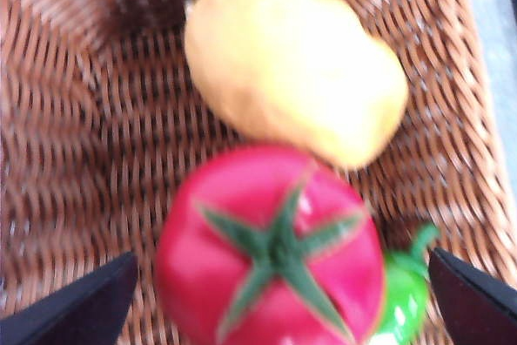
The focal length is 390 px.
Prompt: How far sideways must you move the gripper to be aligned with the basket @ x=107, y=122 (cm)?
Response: 8.5 left

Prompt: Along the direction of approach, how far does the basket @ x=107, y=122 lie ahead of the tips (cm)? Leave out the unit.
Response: 7.8

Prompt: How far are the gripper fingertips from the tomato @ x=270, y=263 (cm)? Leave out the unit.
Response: 0.6

